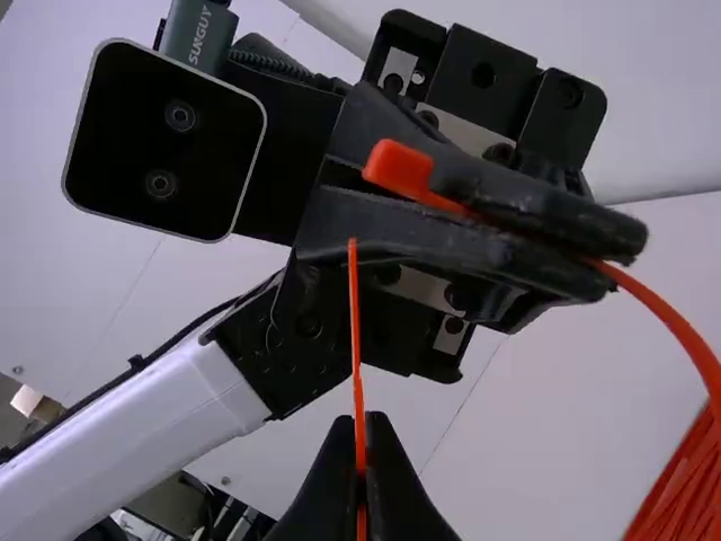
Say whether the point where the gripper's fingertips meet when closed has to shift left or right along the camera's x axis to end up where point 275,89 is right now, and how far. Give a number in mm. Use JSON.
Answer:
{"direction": "left", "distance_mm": 27}

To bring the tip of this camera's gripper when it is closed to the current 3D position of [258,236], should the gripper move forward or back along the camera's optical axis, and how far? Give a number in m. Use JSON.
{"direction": "forward", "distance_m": 0.049}

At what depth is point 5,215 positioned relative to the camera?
71.8cm

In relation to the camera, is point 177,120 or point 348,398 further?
point 348,398

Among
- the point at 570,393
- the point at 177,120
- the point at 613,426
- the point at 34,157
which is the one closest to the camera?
the point at 177,120

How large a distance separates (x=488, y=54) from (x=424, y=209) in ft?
0.26

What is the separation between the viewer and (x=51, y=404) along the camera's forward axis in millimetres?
2544

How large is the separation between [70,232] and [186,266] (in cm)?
19.6

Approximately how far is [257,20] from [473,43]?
75.1cm

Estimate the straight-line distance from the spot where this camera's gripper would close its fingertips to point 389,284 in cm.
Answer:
4.0

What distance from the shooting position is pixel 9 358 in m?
0.73

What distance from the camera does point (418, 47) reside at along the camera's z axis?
12.9cm

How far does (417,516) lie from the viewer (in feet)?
0.18

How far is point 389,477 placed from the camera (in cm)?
6.5

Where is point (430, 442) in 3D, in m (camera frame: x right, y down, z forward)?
(0.126, 0.304, 0.805)

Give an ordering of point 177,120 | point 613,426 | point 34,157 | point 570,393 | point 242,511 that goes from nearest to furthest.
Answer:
point 177,120 < point 613,426 < point 570,393 < point 34,157 < point 242,511

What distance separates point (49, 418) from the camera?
2.54 m

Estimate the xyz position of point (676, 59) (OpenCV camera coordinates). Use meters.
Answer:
(0.315, -0.217, 0.438)

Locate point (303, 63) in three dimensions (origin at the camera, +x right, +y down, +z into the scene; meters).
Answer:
(-0.100, -0.362, 0.752)

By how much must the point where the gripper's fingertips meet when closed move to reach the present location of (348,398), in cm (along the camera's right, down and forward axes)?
(-2.4, 18.3, 69.1)

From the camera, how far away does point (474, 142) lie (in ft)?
0.37

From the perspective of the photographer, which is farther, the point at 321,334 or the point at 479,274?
the point at 321,334

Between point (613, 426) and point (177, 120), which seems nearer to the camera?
point (177, 120)

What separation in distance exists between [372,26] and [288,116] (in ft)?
2.20

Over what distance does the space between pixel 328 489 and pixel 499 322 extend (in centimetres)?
6.6

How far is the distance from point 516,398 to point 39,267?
2.623 feet

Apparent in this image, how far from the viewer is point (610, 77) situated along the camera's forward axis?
20.20 inches
